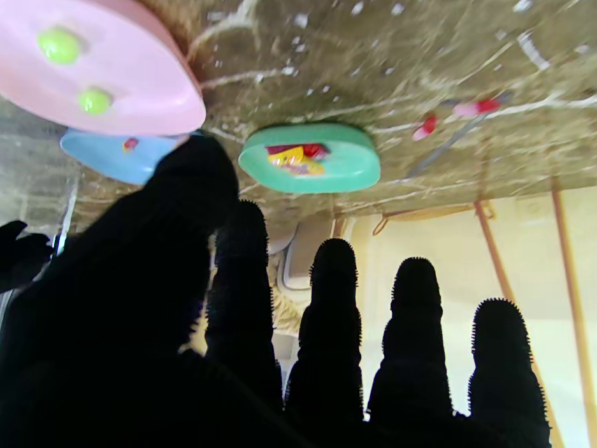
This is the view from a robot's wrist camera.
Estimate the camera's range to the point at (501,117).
27.3 centimetres
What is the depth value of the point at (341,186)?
38.8 centimetres
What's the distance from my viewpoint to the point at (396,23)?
18.8 centimetres
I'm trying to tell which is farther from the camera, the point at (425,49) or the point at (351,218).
The point at (351,218)
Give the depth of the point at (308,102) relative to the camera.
26.5 centimetres
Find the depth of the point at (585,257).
39.1 centimetres
